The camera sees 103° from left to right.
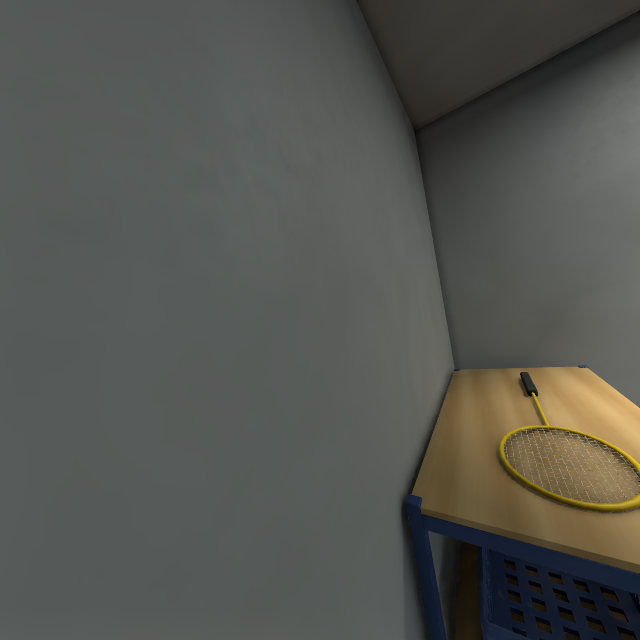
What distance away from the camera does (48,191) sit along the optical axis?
132 mm

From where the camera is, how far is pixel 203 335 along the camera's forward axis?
19.1 centimetres

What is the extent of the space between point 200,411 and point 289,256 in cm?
18.5

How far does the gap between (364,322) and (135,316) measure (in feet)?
1.128

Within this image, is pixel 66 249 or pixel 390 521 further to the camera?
pixel 390 521

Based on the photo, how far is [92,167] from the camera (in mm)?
149

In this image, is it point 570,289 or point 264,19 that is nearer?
point 264,19

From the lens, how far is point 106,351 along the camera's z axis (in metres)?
0.142

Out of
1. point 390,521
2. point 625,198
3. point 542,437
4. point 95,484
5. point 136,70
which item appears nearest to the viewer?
point 95,484

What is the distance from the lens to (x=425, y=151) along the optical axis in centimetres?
126.0

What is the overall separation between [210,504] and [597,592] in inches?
39.84

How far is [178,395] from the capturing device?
171 mm

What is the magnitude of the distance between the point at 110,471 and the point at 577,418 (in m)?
0.914

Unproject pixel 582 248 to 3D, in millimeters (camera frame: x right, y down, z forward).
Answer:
(1041, -283, 999)

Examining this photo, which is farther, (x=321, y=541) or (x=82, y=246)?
(x=321, y=541)

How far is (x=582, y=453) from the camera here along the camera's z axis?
504 mm

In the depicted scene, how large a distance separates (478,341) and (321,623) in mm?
1255

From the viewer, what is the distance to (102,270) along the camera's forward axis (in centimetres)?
14.6

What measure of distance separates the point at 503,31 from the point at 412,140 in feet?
1.324

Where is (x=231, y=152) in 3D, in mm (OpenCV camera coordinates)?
(-84, -160, 240)

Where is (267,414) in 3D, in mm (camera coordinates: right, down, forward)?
(-48, 87, 232)

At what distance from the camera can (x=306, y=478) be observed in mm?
264

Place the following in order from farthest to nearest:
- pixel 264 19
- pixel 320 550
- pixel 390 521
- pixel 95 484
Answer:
1. pixel 390 521
2. pixel 264 19
3. pixel 320 550
4. pixel 95 484
